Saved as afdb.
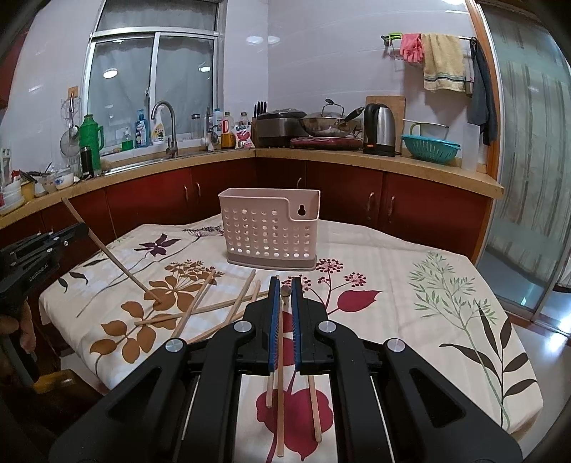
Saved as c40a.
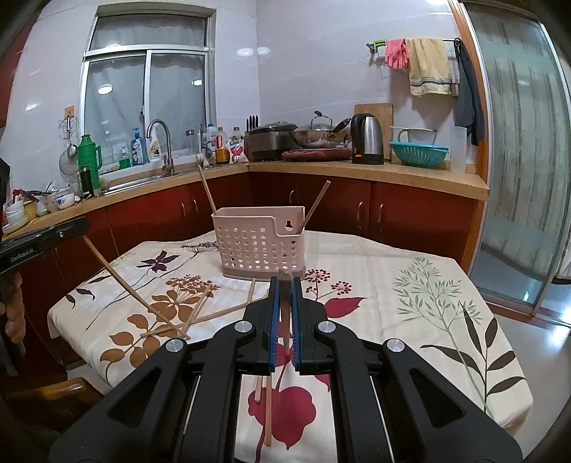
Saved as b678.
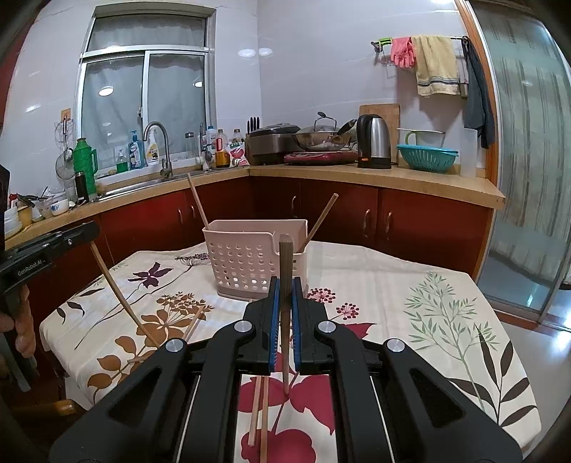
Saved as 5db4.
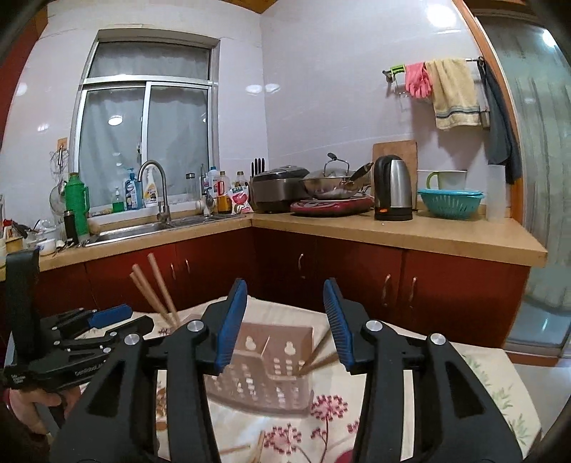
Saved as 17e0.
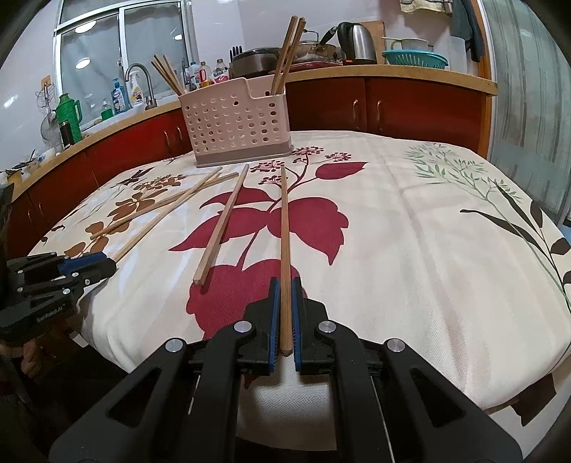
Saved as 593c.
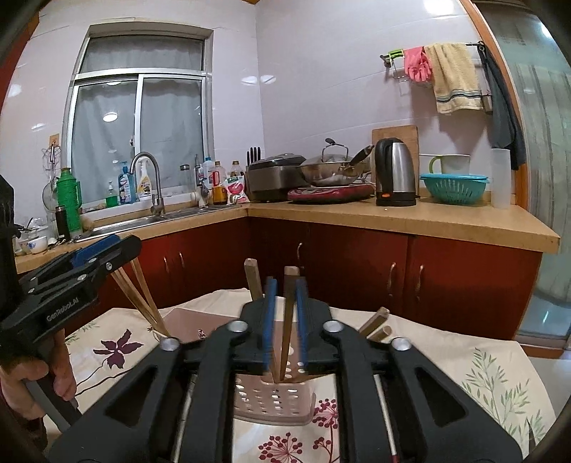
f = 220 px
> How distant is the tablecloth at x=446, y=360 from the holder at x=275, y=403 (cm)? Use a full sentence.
The distance from the holder at x=275, y=403 to the tablecloth at x=446, y=360 is 29.2 cm.
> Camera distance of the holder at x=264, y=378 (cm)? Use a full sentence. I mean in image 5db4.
The holder at x=264, y=378 sits 22.4 cm from the camera.
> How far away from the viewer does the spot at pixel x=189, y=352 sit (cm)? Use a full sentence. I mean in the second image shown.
The camera is separated from the spot at pixel x=189, y=352 by 6.6 cm.
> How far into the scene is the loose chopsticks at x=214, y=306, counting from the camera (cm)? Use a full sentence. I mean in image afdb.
The distance from the camera to the loose chopsticks at x=214, y=306 comes out to 32.4 cm.
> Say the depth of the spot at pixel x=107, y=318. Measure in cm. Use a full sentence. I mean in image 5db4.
The camera sees the spot at pixel x=107, y=318 at a depth of 16.6 cm.
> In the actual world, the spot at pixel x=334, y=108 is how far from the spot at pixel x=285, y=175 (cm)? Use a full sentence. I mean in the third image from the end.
The straight-line distance between the spot at pixel x=334, y=108 and the spot at pixel x=285, y=175 is 58.3 cm.
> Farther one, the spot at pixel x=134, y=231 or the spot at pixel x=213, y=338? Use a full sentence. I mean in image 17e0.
When the spot at pixel x=134, y=231 and the spot at pixel x=213, y=338 are compared by camera distance, the farther is the spot at pixel x=134, y=231.
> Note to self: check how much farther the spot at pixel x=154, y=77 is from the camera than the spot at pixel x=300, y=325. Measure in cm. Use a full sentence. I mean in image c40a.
The extra depth of the spot at pixel x=154, y=77 over the spot at pixel x=300, y=325 is 110.4 cm.
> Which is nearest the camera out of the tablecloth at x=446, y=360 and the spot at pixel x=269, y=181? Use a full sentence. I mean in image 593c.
Of the tablecloth at x=446, y=360 and the spot at pixel x=269, y=181, nearest the camera position is the tablecloth at x=446, y=360.
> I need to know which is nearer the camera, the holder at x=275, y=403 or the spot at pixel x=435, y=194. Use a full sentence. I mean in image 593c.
Between the spot at pixel x=435, y=194 and the holder at x=275, y=403, the nearer to the camera turns out to be the holder at x=275, y=403.
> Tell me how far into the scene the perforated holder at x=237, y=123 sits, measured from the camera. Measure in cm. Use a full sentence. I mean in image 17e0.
The camera depth at the perforated holder at x=237, y=123 is 32.8 cm.
